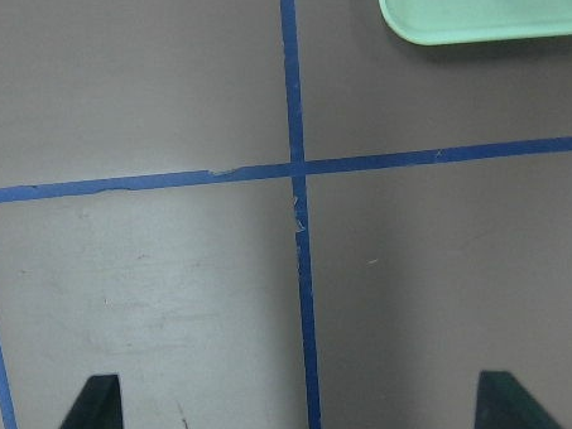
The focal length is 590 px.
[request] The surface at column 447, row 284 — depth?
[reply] Close to 17.6 inches.
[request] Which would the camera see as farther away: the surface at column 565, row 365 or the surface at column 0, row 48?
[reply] I'd go with the surface at column 565, row 365.
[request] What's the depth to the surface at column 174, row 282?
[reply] 17.0 inches from the camera.
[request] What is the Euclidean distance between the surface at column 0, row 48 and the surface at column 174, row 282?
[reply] approx 7.9 inches
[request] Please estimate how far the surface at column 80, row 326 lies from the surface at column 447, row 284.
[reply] Around 10.9 inches, point to point.
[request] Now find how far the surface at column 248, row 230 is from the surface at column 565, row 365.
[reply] Roughly 10.6 inches in a straight line.
